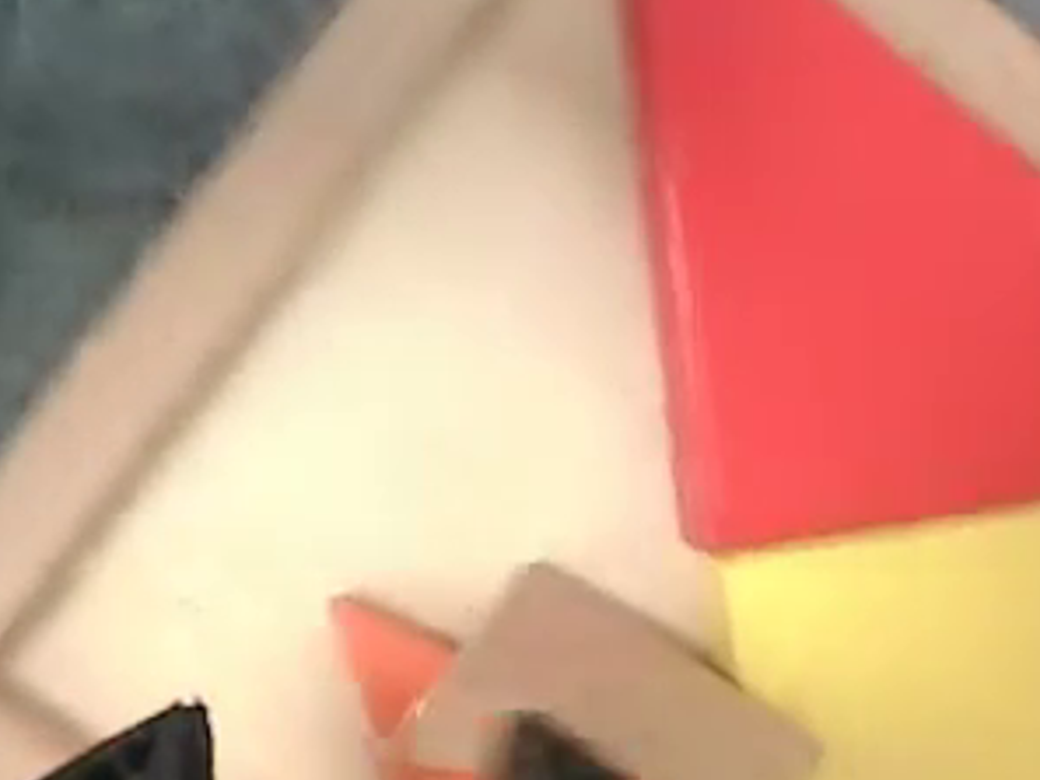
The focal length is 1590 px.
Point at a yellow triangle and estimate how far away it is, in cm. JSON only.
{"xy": [992, 673], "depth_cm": 15.8}
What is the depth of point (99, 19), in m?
0.15
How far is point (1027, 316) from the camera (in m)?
0.15
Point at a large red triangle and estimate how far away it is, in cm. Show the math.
Pixel: (908, 330)
Endpoints: (684, 510), (994, 134)
Span in pixels = sqrt((994 - 684)**2 + (510 - 134)**2) = 487 px
Actual span ~ 4.6 cm
Distance from the camera = focal length * actual span / span in pixels = 1590 * 4.6 / 487 = 15.0 cm
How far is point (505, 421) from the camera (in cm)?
15.7
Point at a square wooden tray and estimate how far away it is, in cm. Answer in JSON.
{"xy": [369, 376], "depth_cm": 15.5}
